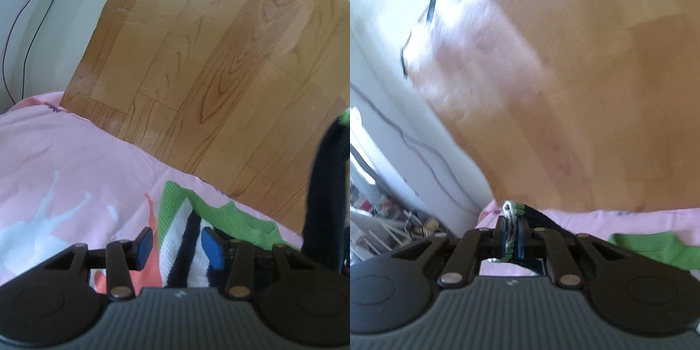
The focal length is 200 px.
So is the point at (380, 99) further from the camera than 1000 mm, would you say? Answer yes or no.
No.
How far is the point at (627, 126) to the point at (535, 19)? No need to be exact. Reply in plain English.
The estimated distance from the point at (535, 19) to the point at (627, 126) is 226 mm.
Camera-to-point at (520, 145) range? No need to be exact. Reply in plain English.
Measured from the camera, the point at (520, 145) is 465 mm away.
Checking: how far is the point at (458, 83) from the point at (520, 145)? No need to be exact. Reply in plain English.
The actual distance between the point at (458, 83) and the point at (520, 145) is close to 206 mm.
